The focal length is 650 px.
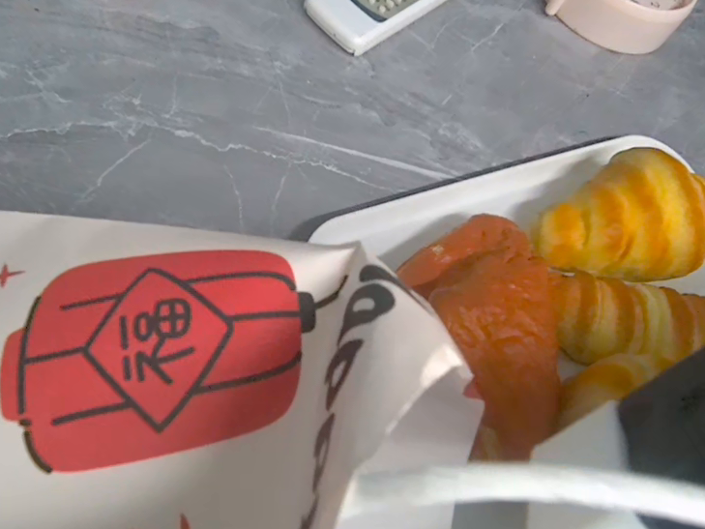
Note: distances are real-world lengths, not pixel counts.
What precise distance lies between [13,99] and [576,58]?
40.9 centimetres

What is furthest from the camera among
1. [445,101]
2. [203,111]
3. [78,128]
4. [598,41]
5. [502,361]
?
[598,41]

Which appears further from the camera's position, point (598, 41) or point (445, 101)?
point (598, 41)

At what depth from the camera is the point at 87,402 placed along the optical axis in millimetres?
154

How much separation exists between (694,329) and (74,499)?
33.7 cm

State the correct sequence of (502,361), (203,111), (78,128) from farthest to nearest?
(203,111) > (78,128) > (502,361)

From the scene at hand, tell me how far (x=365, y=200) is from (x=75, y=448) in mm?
264

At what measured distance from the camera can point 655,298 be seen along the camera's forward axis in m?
0.371

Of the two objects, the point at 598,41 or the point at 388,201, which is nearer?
the point at 388,201

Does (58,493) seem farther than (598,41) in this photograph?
No

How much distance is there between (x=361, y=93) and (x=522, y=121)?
12.0cm

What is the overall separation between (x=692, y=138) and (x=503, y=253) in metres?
0.261

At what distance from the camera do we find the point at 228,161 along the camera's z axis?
1.232 feet

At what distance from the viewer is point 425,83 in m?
0.460

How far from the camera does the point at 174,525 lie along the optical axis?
0.137m

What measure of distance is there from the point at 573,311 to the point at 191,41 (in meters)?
0.279

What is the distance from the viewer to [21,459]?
0.150m

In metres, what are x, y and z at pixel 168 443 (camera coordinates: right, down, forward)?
(-0.044, 0.040, 0.147)

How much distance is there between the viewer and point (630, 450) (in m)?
0.106

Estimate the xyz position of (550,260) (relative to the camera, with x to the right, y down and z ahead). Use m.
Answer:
(0.114, 0.000, 0.390)

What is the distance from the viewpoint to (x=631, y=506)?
92 millimetres

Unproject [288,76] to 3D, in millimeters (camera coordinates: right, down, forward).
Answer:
(-44, -112, 426)

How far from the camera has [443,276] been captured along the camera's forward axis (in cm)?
34.2
